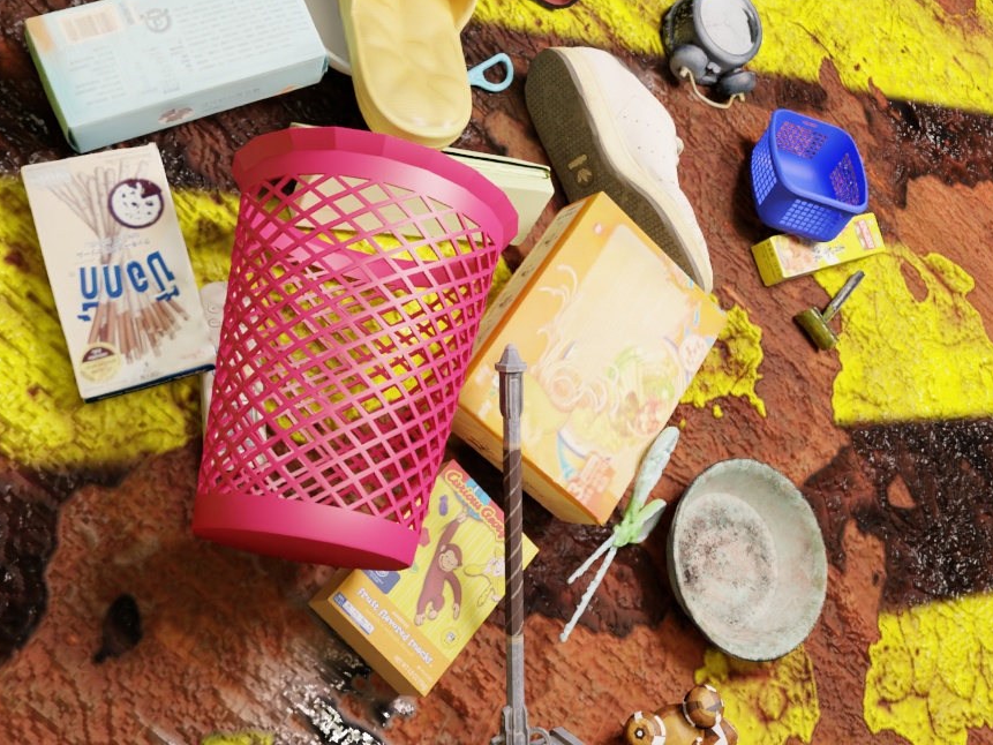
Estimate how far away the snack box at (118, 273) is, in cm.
65.9
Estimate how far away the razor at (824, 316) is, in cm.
99.9
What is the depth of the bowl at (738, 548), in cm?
84.6
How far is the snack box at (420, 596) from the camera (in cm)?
70.9
